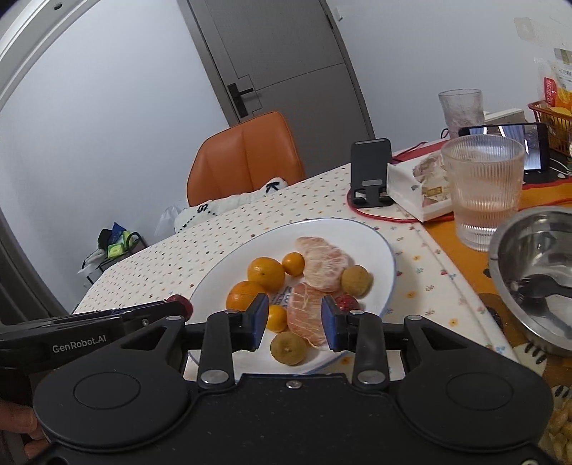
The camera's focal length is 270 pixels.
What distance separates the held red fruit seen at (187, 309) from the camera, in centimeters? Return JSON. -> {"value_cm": 19.8}
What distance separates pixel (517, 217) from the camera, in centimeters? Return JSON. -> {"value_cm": 16.6}
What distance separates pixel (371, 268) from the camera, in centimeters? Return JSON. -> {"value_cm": 23.3}
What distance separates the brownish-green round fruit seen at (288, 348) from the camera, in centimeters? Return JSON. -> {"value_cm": 18.4}
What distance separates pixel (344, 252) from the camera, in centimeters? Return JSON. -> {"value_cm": 26.7}
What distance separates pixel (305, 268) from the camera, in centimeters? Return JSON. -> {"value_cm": 25.2}
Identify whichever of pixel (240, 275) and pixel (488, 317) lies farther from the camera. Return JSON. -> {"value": "pixel (240, 275)"}
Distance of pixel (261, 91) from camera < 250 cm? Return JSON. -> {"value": true}
